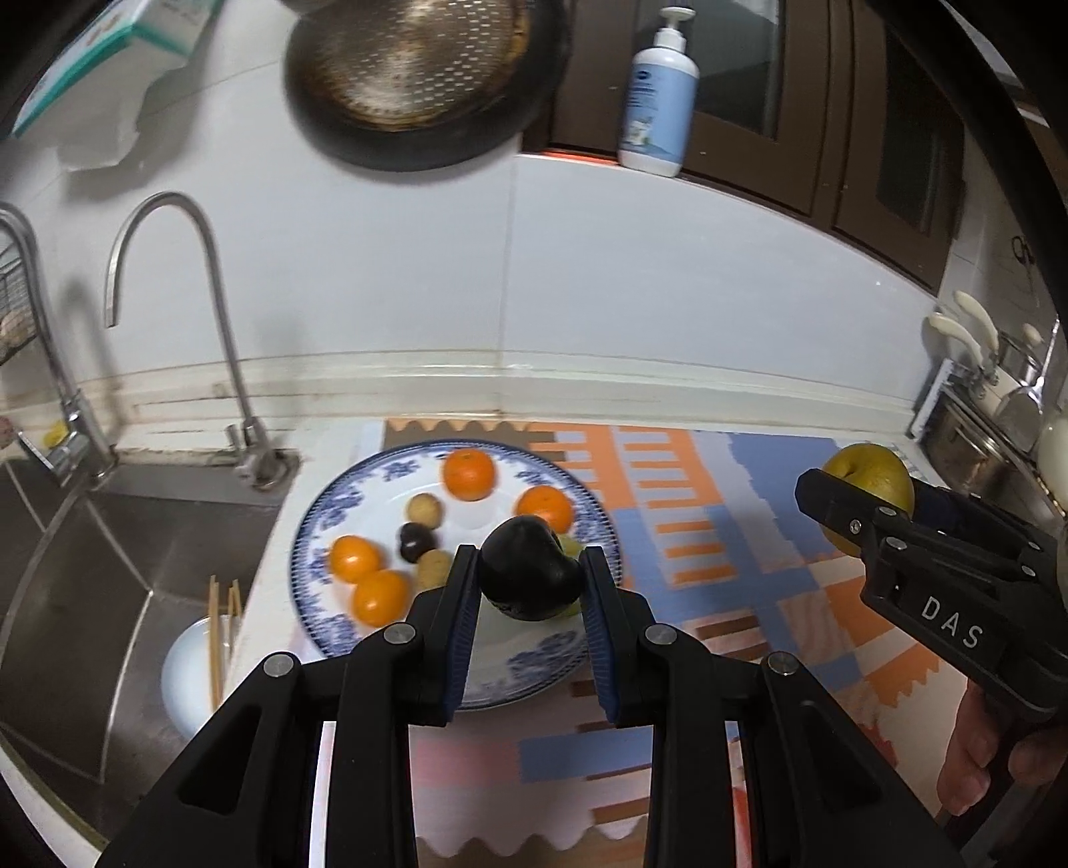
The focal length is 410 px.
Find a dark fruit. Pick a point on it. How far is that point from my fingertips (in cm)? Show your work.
Where the fingertips would meet: at (528, 560), depth: about 13.1 cm
Dark fruit: at (528, 577), depth: about 10.4 cm
Ahead = object depth - fingertip depth = 10.4 - 13.1 = -2.7 cm
Right of the fingertips: about 0.0 cm
Down from the fingertips: about -0.2 cm
Total distance = sqrt(ahead^2 + right^2 + down^2) = sqrt((-2.7)^2 + 0.0^2 + (-0.2)^2) = 2.7 cm
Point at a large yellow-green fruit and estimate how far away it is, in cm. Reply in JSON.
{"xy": [873, 468], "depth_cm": 11.9}
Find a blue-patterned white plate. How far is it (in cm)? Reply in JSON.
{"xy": [517, 658], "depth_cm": 20.2}
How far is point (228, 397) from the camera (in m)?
0.35
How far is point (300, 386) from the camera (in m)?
0.35
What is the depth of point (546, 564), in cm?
10.6
